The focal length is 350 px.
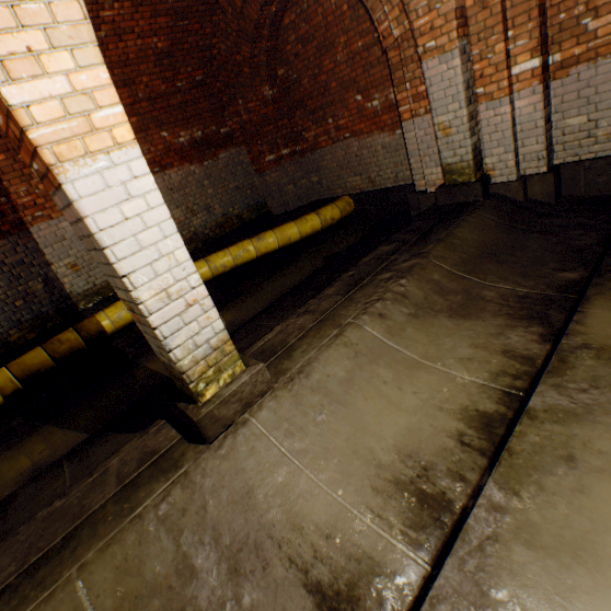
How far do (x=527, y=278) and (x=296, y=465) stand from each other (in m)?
2.78

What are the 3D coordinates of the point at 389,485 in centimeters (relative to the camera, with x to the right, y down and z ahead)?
(49, 106, 210)

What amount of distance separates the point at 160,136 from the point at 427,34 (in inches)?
193

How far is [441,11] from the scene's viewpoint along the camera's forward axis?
4.00 metres

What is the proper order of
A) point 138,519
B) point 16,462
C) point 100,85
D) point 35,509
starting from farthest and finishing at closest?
point 16,462 > point 35,509 > point 138,519 > point 100,85

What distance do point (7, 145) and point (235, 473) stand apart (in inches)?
238

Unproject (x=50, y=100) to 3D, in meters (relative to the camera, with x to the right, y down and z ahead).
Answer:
(-1.25, -1.00, 1.64)

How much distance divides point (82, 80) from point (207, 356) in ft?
5.63

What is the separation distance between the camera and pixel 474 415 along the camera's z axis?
234 cm

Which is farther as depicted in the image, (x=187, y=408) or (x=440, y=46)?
(x=440, y=46)

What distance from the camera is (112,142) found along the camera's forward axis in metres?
1.85

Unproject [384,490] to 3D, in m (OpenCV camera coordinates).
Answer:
(0.46, 1.08, 2.08)

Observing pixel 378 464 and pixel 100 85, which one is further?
pixel 378 464

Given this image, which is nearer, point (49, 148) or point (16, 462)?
point (49, 148)

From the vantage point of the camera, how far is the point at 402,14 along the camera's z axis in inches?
177

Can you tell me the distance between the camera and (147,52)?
5.82 meters

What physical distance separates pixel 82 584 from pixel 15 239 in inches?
220

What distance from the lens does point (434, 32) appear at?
416cm

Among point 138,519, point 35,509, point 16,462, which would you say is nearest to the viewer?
point 138,519

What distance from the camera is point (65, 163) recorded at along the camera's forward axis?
172 cm

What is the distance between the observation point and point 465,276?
361cm

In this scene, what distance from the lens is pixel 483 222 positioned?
432 centimetres

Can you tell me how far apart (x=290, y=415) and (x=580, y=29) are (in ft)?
16.6
